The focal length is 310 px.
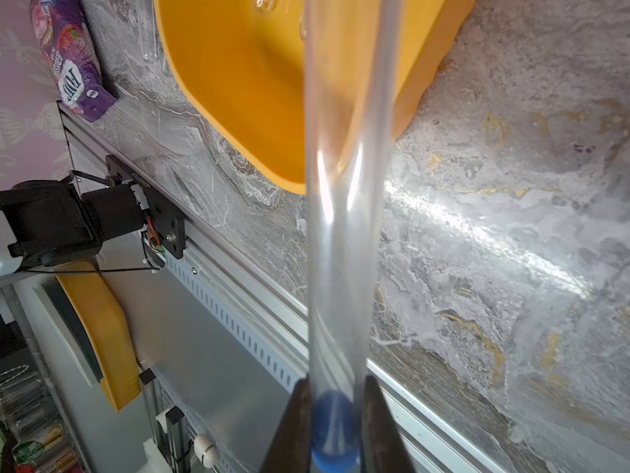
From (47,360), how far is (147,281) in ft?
1.943

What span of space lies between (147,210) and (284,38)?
326 millimetres

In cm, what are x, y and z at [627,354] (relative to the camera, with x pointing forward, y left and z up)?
(14.1, -14.8, -5.2)

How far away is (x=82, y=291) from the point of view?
0.708m

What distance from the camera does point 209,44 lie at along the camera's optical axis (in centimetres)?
19.7

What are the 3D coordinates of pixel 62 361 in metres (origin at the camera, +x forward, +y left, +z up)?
(0.897, 0.680, -0.312)

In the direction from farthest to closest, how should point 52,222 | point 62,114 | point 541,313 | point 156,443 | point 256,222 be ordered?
point 156,443 > point 62,114 > point 52,222 > point 256,222 > point 541,313

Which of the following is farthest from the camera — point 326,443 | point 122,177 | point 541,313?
point 122,177

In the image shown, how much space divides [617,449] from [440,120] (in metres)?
0.186

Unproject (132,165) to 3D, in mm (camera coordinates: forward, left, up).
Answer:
(459, 263, 97)

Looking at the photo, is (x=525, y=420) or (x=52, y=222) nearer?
(x=525, y=420)

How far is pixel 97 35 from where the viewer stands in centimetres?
39.1

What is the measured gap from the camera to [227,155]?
29.7cm

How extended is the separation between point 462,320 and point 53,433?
1407 millimetres

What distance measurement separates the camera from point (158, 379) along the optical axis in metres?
0.775

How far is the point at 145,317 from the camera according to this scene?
664 mm

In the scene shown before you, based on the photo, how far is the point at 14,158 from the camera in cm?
58.5

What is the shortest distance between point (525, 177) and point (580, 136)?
26 mm

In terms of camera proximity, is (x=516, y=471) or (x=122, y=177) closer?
(x=516, y=471)

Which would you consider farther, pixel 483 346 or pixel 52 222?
pixel 52 222

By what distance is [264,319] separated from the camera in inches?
13.91

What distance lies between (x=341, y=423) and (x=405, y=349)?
0.530ft

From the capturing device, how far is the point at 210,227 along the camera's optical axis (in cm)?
36.6
